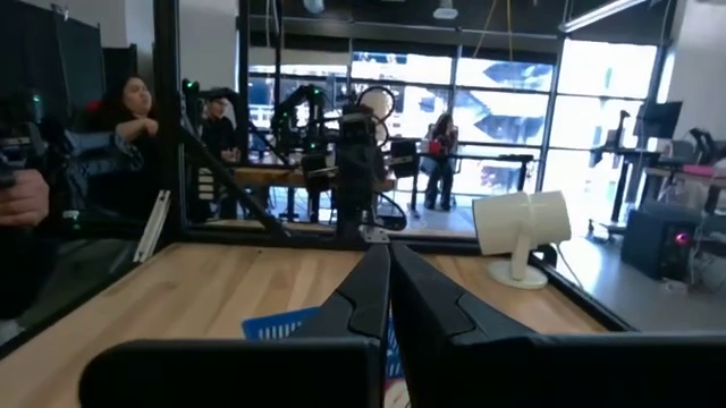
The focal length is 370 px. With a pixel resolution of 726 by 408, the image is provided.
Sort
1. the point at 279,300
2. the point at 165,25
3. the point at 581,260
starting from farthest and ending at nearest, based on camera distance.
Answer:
the point at 581,260, the point at 165,25, the point at 279,300

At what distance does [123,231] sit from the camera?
771 millimetres

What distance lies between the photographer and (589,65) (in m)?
4.018

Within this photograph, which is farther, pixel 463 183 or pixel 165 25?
pixel 463 183

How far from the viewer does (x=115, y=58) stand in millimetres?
3250

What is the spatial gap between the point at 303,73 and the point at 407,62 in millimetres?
1172

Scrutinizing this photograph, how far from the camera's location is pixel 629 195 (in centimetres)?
352.3

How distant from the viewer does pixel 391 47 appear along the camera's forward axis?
13.359 feet

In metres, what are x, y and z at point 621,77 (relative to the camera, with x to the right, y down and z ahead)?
(2.858, -1.349, 4.013)

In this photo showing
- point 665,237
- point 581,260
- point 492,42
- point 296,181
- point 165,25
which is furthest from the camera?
point 492,42

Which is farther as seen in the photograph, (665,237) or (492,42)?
(492,42)

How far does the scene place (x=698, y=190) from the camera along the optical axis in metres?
3.109

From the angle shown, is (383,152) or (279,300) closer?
(279,300)

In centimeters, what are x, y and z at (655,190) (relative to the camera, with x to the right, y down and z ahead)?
(271.4, -8.7, 337.0)

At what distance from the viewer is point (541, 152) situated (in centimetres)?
416.3

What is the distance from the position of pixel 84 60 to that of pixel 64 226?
10.063 feet

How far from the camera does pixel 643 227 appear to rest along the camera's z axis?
3.038 meters

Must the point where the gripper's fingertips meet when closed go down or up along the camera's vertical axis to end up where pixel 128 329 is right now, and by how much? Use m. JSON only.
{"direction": "down", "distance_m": 0.138}

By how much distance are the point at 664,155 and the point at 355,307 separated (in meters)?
4.367

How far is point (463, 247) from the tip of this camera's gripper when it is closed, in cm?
71.2

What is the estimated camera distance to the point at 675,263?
9.455 ft

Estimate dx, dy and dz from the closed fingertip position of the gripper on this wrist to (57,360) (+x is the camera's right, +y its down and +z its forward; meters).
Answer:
(-0.329, 0.150, 0.274)

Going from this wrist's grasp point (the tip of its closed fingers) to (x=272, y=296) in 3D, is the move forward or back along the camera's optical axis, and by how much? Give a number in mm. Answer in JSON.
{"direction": "forward", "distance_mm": 444}

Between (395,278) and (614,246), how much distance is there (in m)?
4.223

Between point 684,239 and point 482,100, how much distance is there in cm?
224.5

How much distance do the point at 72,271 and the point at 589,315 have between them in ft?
2.673

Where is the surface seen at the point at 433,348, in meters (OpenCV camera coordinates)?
(0.013, 0.026, 0.065)
